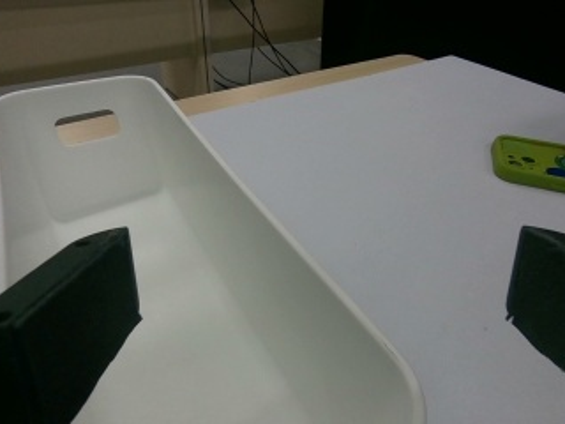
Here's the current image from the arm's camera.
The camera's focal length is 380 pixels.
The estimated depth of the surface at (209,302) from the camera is 23.6 centimeters.
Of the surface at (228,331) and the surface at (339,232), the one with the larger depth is the surface at (339,232).
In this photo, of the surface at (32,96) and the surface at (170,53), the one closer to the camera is the surface at (32,96).
